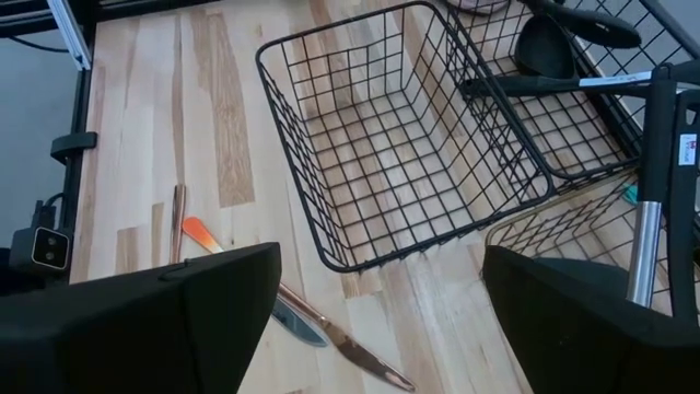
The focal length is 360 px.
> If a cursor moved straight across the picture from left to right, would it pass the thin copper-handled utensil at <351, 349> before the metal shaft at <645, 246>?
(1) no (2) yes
(2) yes
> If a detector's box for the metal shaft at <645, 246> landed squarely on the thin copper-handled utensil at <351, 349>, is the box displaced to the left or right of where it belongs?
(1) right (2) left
(2) left
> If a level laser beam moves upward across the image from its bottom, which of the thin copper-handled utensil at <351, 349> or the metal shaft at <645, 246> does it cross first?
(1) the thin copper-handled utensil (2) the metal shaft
(1) the thin copper-handled utensil
